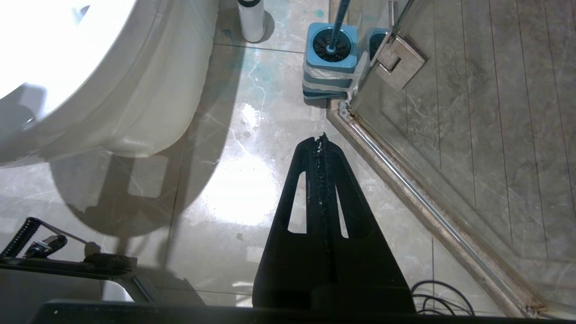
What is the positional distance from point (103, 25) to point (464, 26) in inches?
15.69

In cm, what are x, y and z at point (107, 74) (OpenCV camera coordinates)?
(-19.4, -9.5, 30.7)

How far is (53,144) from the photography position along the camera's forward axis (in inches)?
12.18

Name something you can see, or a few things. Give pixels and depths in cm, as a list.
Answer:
- cleaner (251, 20): 68.2 cm
- toilet brush (339, 18): 49.8 cm

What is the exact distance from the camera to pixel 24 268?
1.238 ft

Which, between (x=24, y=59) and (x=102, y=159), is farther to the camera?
(x=102, y=159)

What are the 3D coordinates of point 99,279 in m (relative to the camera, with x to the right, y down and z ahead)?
(-0.250, 0.156, 0.379)

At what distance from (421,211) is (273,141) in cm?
37.9

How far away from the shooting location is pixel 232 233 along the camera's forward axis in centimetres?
64.5

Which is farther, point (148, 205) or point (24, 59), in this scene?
point (148, 205)

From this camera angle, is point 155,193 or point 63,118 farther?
point 155,193

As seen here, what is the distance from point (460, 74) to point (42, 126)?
1.588 ft

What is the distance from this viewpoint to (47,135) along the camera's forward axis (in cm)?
29.1

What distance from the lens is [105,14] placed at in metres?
0.305

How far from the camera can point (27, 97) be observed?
0.274m

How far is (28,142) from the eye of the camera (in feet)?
0.933

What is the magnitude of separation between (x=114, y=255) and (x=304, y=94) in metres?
0.530

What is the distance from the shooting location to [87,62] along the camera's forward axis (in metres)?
0.288
